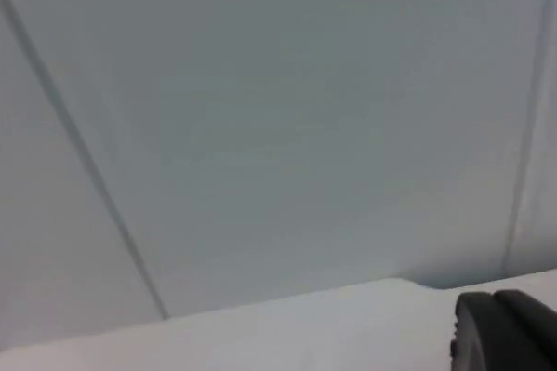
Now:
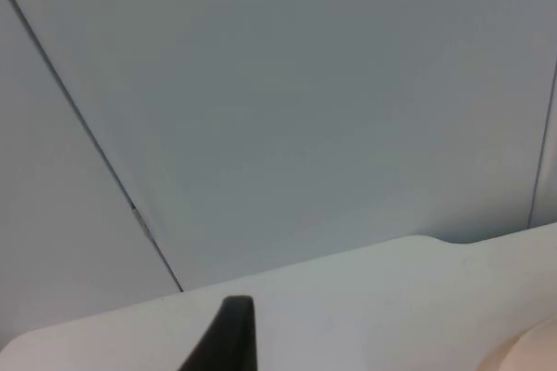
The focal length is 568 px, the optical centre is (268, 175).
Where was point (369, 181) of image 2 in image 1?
[354, 224]
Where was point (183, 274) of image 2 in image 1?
[169, 302]
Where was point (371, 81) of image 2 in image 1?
[361, 131]
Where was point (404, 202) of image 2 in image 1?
[385, 245]
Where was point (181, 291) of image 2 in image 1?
[166, 318]
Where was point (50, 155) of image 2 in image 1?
[53, 180]
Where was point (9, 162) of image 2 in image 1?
[14, 184]
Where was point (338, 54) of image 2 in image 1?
[332, 105]
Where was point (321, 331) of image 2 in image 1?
[299, 366]
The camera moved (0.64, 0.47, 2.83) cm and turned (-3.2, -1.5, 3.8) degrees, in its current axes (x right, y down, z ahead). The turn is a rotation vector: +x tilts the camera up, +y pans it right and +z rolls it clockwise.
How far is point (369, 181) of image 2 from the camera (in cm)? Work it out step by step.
Match in image 1: (354, 224)
Lens distortion: small
With the camera's turn undone = (354, 224) rotated by (3.2, 1.5, -3.8) degrees = (371, 186)
Parallax in y = 186 − 181 = 5 px, too small to triangulate
Depth by eye ≈ 55.7 cm
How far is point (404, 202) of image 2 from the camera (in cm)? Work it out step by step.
Match in image 1: (385, 245)
Lens distortion: small
With the camera's turn undone = (385, 245) rotated by (3.2, 1.5, -3.8) degrees = (403, 205)
Parallax in y = 205 − 202 = 3 px, too small to triangulate
Depth by eye ≈ 58.6 cm
